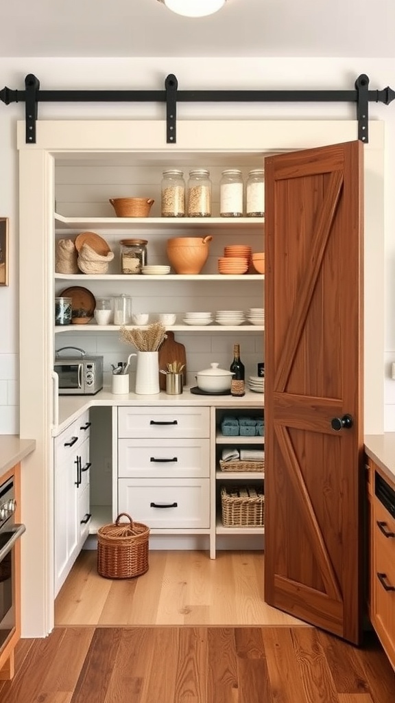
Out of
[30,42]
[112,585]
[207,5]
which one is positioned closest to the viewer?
[207,5]

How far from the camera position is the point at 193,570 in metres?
3.98

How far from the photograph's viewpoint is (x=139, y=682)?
9.03 feet

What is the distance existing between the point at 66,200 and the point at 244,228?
1.18 metres

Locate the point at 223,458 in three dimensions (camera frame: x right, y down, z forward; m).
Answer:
(0.16, 0.65, 4.19)

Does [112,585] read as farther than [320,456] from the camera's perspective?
Yes

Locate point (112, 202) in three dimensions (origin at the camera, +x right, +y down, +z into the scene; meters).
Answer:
(-0.52, -0.91, 4.22)

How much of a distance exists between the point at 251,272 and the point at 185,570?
1.88m

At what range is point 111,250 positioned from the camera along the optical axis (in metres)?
4.57

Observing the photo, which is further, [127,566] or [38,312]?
[127,566]

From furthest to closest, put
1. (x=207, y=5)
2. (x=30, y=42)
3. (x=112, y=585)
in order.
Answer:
(x=112, y=585) > (x=30, y=42) > (x=207, y=5)

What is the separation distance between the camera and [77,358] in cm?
429

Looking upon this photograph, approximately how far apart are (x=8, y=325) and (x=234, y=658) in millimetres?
1785

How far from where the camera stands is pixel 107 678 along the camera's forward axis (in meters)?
2.78

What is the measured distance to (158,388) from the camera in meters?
4.36

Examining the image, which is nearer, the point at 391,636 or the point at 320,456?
the point at 391,636

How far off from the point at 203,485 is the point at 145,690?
5.13ft

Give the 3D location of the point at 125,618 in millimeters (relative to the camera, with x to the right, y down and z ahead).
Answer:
(-349, 1287, 3332)

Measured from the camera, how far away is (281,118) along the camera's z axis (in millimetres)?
3238

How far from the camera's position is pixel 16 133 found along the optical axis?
3168 millimetres

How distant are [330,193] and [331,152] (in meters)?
0.18

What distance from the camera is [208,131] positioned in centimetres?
320

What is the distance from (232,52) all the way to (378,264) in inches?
46.6
